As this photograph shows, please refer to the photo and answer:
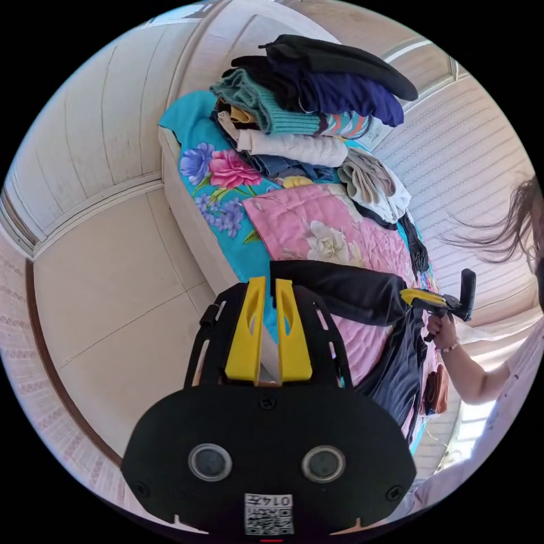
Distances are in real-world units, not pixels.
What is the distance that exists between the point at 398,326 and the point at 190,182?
73.7cm

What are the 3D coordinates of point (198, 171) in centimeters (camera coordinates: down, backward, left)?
(-26.2, -31.8, 18.6)

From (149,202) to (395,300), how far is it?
1364 mm

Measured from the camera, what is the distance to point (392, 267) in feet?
1.73

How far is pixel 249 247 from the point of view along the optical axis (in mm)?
319

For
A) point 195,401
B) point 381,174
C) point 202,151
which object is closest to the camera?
point 195,401

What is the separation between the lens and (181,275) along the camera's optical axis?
79.3 cm

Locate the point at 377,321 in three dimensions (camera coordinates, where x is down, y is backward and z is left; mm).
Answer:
(108, -349, -263)

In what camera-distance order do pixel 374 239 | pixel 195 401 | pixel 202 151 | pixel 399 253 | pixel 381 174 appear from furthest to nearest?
pixel 399 253 > pixel 374 239 > pixel 381 174 > pixel 202 151 > pixel 195 401

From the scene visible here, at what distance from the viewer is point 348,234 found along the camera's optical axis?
0.39 meters

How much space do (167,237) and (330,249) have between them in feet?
2.94

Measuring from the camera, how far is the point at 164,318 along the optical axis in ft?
2.29

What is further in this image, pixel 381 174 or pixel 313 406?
pixel 381 174

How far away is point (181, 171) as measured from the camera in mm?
306

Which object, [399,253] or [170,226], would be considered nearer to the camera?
[399,253]

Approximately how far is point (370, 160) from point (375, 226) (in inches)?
10.44

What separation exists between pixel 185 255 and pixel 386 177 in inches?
39.74

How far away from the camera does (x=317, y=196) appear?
0.39 metres

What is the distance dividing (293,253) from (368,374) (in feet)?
1.19

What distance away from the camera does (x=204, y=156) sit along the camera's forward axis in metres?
0.31

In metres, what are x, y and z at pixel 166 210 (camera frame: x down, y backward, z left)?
(-0.431, -0.828, 0.685)

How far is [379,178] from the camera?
1.369 ft
